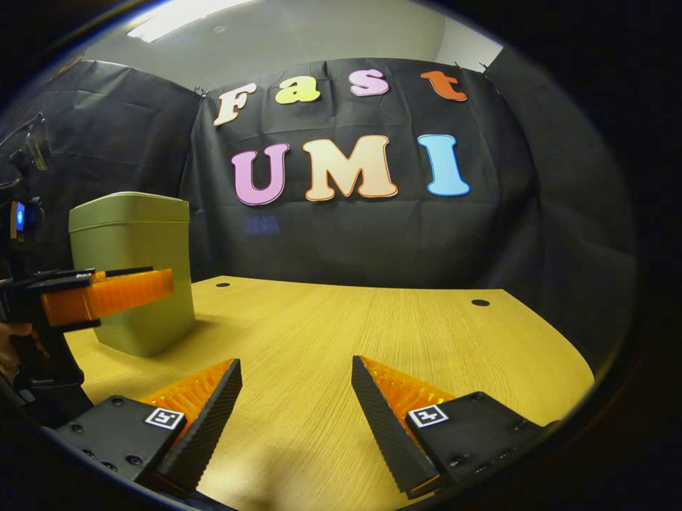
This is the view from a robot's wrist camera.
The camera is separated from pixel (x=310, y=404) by 21.5 centimetres.
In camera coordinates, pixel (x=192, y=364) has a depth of 26.5 centimetres.
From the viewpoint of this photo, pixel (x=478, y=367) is 27.7 centimetres away.
